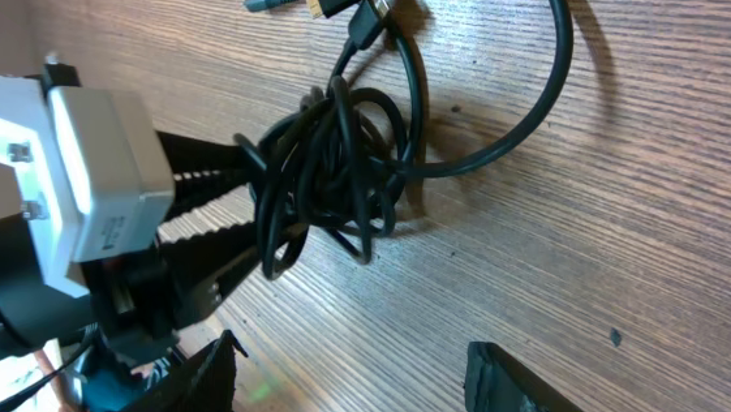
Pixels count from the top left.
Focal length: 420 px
Q: Of the point at (x=134, y=340) and the point at (x=288, y=16), which has the smaller depth?
Options: the point at (x=288, y=16) | the point at (x=134, y=340)
A: the point at (x=134, y=340)
Q: Work out how far the point at (x=207, y=119) is from the camera's viewpoint.
Options: 16.9 centimetres | 68.0 centimetres | 33.9 centimetres
A: 33.9 centimetres
Q: If I'm looking through this camera, how far away is the point at (x=108, y=395)?
Options: 307.3 centimetres | 474.0 centimetres | 129.1 centimetres | 199.2 centimetres
A: 199.2 centimetres
Q: I'm wondering how far the point at (x=134, y=340) is from the point at (x=207, y=119).
Options: 2.1 centimetres | 4.6 centimetres | 10.1 centimetres | 22.2 centimetres
A: 22.2 centimetres
